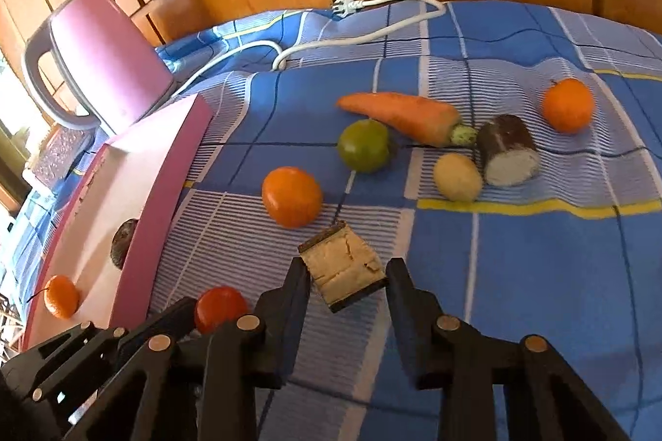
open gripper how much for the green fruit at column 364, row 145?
Approximately 3.4 cm.

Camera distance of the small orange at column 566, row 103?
Approximately 14.9 cm.

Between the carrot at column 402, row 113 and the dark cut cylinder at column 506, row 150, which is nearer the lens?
The dark cut cylinder.

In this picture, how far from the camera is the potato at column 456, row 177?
Approximately 15.3 cm.

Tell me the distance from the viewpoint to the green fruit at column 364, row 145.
Approximately 17.8 cm.

